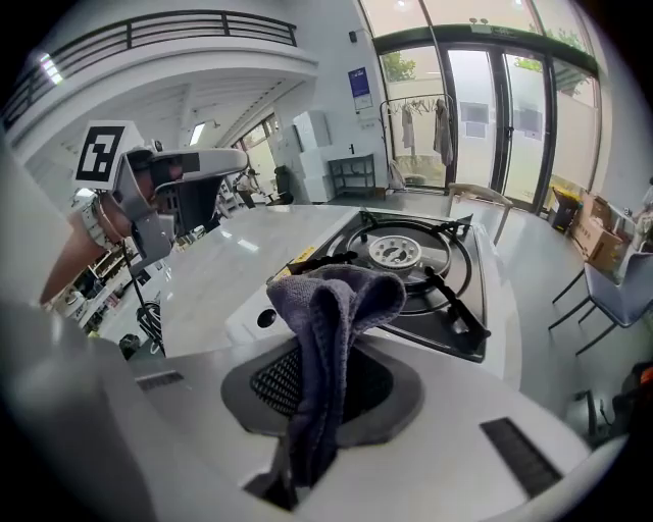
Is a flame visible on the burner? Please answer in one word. No
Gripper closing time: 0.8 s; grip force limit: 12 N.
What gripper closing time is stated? The stated gripper closing time is 0.8 s.
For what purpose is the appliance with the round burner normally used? Heating and cooking food
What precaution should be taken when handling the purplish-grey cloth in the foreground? Keep it away from any flame
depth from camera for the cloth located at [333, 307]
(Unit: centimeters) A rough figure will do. about 9cm
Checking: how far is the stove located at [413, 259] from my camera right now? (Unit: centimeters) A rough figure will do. about 17cm
